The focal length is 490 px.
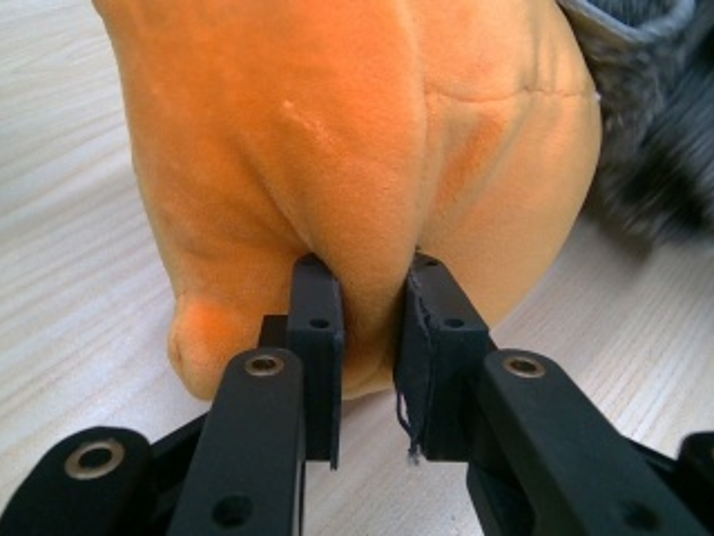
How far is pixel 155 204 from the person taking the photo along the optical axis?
3.89 inches

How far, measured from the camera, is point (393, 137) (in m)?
0.08

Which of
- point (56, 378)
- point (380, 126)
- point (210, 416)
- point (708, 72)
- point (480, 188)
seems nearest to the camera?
point (210, 416)

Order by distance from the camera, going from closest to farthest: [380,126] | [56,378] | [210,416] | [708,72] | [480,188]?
[210,416]
[380,126]
[480,188]
[56,378]
[708,72]

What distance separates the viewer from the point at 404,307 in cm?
9.6

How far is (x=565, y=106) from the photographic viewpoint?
0.414ft

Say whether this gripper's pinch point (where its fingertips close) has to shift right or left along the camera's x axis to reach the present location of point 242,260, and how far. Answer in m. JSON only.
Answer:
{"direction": "left", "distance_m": 0.026}

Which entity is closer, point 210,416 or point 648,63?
point 210,416

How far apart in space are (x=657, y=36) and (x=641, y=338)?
101 mm

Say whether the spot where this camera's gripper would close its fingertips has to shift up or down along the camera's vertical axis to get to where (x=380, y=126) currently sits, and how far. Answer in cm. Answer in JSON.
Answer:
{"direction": "up", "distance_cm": 3.2}

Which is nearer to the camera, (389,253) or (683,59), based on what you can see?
(389,253)

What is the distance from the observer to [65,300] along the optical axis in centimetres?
15.6

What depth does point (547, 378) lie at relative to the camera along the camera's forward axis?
0.07 m

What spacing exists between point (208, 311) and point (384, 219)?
44 millimetres

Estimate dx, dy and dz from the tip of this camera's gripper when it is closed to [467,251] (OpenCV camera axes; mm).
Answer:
(24, -11, 3)

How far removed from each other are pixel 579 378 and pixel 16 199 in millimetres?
216

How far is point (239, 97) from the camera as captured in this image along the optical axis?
0.09m

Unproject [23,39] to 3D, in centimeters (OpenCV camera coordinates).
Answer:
(-17.6, -12.1, 24.2)

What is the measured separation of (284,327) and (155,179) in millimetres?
40

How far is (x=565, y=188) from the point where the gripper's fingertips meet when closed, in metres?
0.06

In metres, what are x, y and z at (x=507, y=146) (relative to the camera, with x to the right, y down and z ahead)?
(0.033, -0.027, 0.109)

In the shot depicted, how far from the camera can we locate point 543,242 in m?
0.13

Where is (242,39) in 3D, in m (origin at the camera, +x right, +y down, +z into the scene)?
(-0.020, -0.041, 0.084)

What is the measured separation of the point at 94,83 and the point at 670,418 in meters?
0.28

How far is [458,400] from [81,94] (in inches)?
9.03

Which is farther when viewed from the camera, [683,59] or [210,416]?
[683,59]

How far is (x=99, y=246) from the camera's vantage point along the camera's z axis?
170 mm
